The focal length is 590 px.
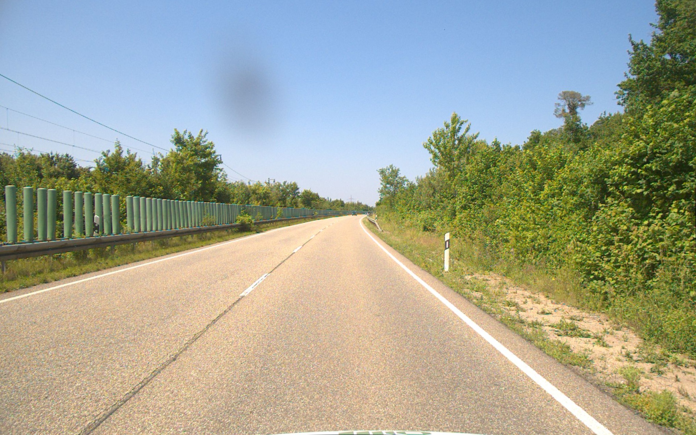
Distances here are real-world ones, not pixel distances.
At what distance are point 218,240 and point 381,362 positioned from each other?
79.4 ft

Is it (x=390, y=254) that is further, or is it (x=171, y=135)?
(x=171, y=135)

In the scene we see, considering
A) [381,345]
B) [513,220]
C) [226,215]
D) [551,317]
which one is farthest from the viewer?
[226,215]

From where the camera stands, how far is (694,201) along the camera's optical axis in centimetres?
1043

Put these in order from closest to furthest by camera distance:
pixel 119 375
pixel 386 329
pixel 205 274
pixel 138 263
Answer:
pixel 119 375
pixel 386 329
pixel 205 274
pixel 138 263

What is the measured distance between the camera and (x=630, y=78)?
3849 centimetres

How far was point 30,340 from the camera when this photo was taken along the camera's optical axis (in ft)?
21.8

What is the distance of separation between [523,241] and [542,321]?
9.17 m

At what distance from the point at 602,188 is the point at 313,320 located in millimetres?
8596

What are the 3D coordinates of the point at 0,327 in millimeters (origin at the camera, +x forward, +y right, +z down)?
(7376, -4452, 1365)

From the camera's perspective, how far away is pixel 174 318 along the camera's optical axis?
8277mm

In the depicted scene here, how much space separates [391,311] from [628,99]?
31642 mm

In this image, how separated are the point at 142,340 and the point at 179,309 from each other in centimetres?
212

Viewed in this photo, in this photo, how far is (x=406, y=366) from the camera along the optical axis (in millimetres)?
5865

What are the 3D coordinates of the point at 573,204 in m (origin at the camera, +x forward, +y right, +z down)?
(14.26, 5.35, -0.22)

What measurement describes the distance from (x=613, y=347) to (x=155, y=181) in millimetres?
28219

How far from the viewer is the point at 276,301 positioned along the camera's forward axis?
10017mm

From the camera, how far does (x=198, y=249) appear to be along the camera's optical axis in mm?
22523

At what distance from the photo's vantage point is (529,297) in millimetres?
11884

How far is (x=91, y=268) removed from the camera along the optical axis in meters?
14.4

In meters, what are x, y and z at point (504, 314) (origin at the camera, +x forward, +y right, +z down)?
(9.08, 2.34, 1.49)

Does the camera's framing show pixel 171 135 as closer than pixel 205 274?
No

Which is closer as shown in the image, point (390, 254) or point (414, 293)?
point (414, 293)
